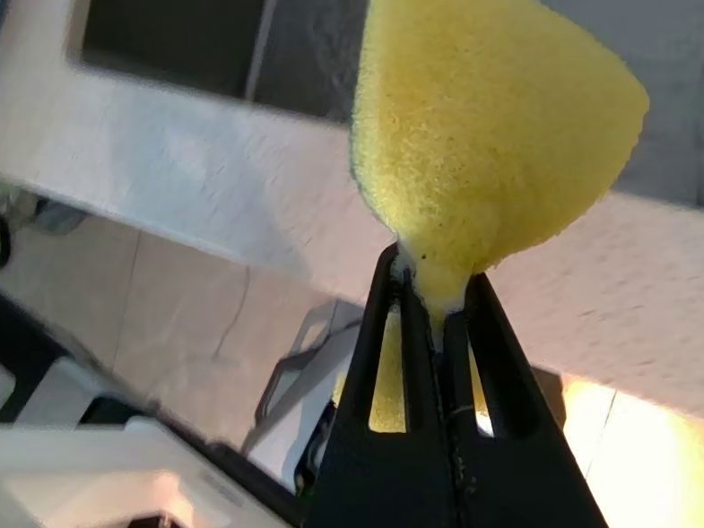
distance camera pixel (7, 142)
Measure in mm. A rough figure will do. Just the number. Answer: 500
distance camera pixel (41, 292)
Measure in mm. A rough figure will do. Just the number. Answer: 1804
distance camera pixel (676, 146)
Measure in mm. A rough figure will do. Just the number. Answer: 469
distance camera pixel (218, 318)
Measure in mm. A rough figure will do. Just the number. Answer: 1524
